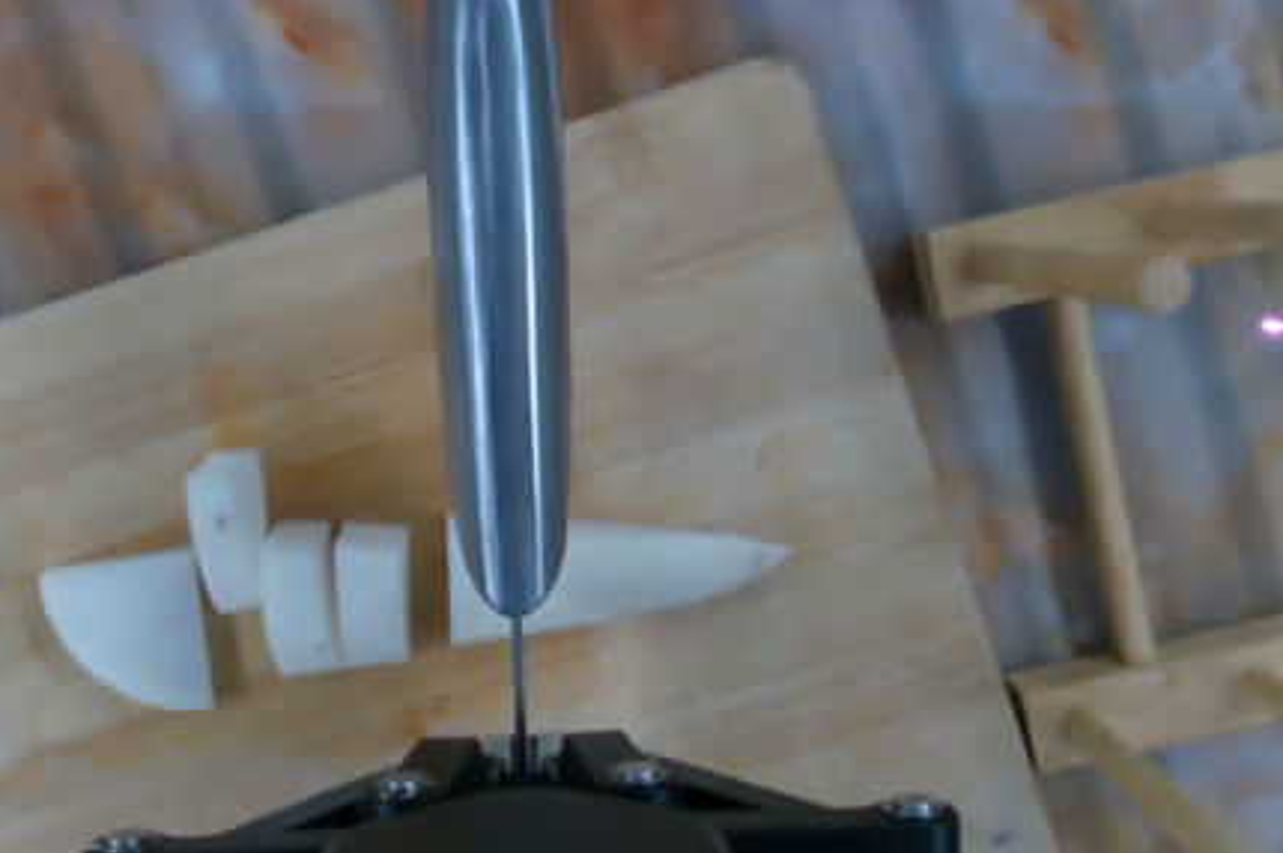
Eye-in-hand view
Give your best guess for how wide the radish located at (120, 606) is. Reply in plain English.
In reality, the radish located at (120, 606) is 0.032 m wide.

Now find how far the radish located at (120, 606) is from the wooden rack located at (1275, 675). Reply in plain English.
The radish located at (120, 606) lies at a distance from the wooden rack located at (1275, 675) of about 0.275 m.

